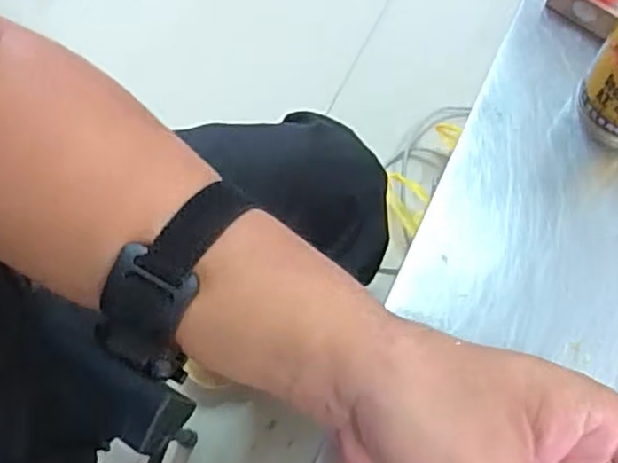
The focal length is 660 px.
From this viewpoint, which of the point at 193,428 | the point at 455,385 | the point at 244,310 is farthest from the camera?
the point at 193,428

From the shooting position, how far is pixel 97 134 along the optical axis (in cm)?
27.8

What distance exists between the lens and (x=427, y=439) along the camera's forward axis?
0.224m

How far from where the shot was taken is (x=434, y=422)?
0.738 feet

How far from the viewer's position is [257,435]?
1.027 m

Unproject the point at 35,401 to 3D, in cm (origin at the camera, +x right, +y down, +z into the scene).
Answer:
(-14.9, 9.3, 36.8)

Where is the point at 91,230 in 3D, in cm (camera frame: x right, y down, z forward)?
(-8.9, -0.1, 27.7)

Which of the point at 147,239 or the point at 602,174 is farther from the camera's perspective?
the point at 602,174

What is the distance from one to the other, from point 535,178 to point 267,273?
22.3 cm

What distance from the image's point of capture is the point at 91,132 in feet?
0.909

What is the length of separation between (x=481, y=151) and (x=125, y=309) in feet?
0.798

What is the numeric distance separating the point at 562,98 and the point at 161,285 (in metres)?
0.302

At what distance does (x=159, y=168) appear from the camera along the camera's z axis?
0.925ft

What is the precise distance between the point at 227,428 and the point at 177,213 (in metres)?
0.815

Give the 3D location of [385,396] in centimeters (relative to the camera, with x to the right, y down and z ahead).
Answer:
(2.8, 6.0, 24.0)

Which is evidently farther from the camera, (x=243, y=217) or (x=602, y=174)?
(x=602, y=174)

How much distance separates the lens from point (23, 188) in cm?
27.3

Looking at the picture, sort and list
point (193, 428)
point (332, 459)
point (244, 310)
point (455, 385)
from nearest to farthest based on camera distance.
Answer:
point (455, 385), point (244, 310), point (332, 459), point (193, 428)

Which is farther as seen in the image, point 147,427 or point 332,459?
point 332,459

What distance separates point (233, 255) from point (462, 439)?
0.376ft

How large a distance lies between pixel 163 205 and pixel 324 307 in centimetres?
8.0

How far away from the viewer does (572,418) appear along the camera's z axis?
23.7cm

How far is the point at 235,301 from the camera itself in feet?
0.878
